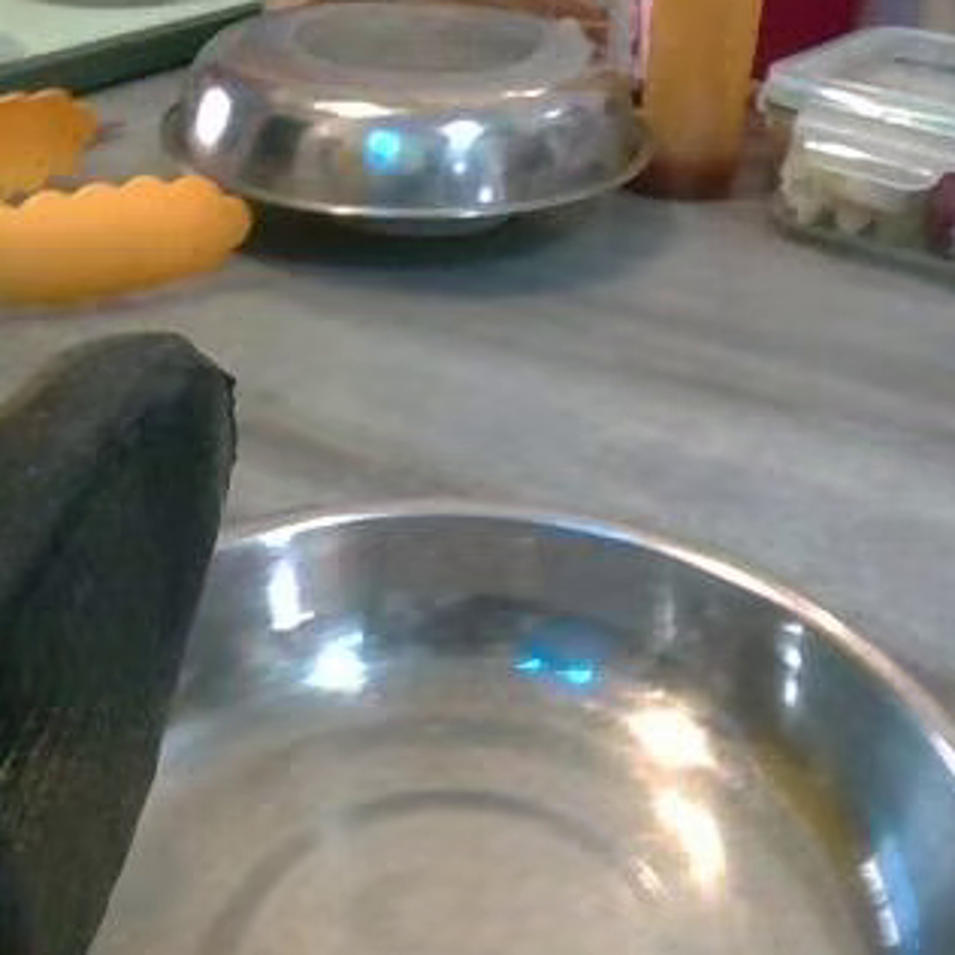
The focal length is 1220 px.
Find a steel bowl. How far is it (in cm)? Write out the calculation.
Location: (376, 113)
Endpoints: (170, 117), (636, 117)
Apparent span = 636 - 170 = 466 px
Actual span ≈ 16.3 cm
Distance = focal length * actual span / apparent span = 1220 * 16.3 / 466 = 42.7 cm
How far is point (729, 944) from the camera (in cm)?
17.3
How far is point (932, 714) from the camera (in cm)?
18.8
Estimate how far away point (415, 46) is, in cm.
43.7
